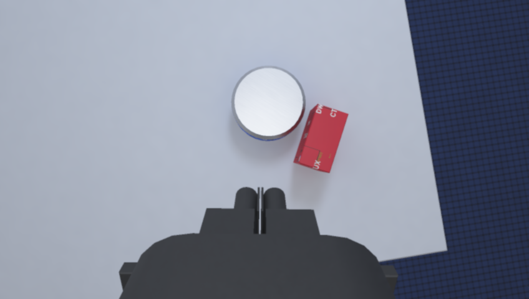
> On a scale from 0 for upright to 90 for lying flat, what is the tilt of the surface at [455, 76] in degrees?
90°
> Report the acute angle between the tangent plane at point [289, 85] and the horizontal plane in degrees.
0°
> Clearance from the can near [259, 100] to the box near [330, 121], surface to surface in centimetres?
0.9 cm
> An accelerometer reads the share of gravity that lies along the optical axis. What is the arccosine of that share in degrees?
2°
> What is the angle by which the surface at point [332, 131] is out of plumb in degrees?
90°
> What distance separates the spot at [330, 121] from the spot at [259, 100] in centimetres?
8.2 cm
